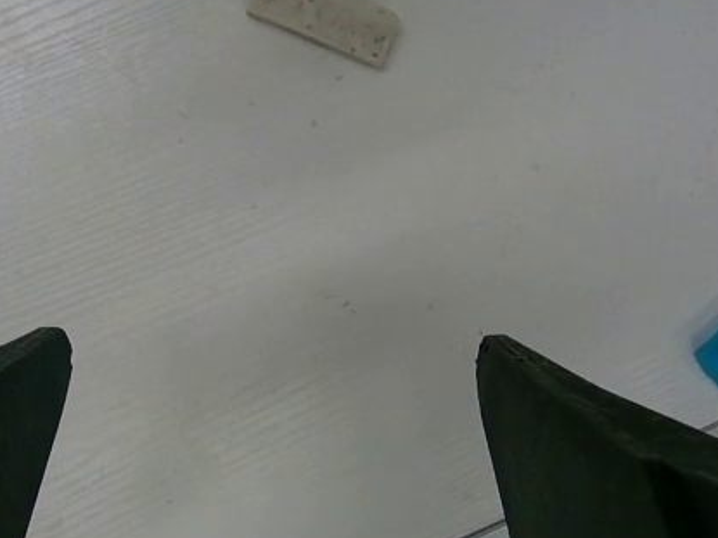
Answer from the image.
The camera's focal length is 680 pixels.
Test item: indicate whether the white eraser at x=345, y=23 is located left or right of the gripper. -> right
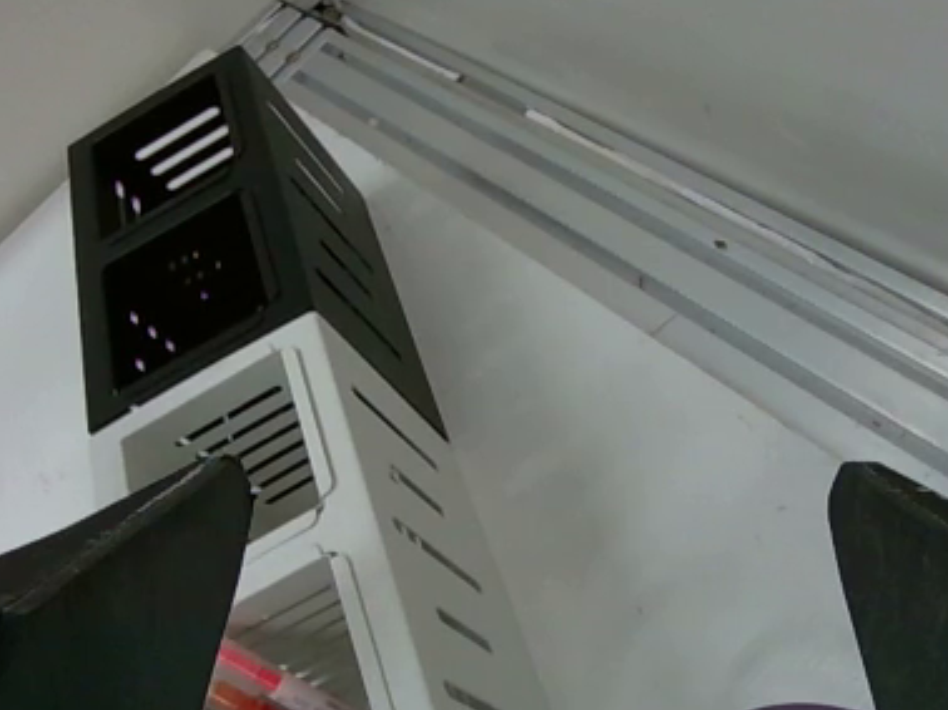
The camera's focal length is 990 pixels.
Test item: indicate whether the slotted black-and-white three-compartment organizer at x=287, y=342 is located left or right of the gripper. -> left
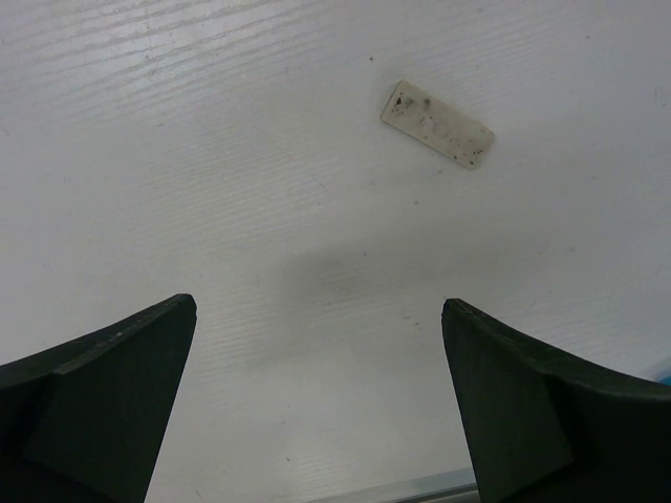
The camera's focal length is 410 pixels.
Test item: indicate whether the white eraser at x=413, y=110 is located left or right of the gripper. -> right
